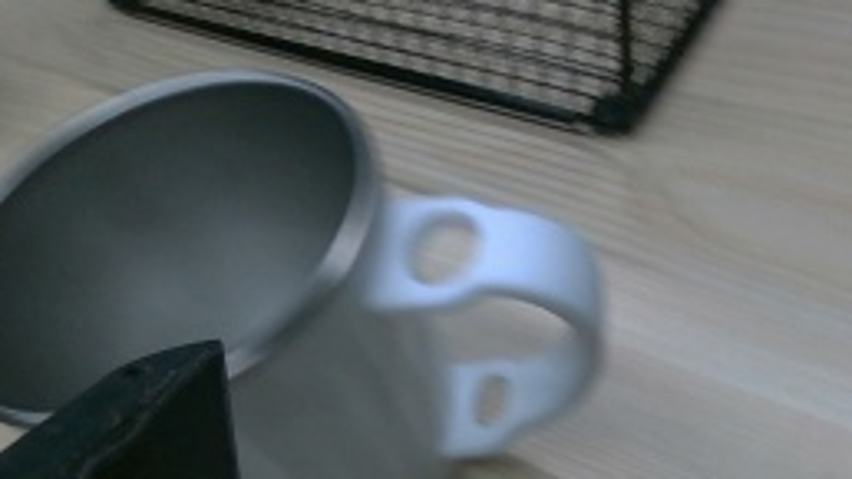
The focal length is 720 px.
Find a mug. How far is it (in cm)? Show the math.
Location: (206, 302)
Edge pixels: (7, 172), (511, 442)
Span in the image = sqrt((511 - 7)**2 + (442 - 172)**2) = 572 px
True span ~ 12.6 cm
Depth = focal length * true span / span in the image = 720 * 12.6 / 572 = 15.9 cm
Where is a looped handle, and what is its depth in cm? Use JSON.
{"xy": [500, 322], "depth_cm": 23.4}
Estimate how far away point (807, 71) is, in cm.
28.3
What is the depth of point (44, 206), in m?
0.154
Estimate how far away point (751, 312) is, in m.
0.222
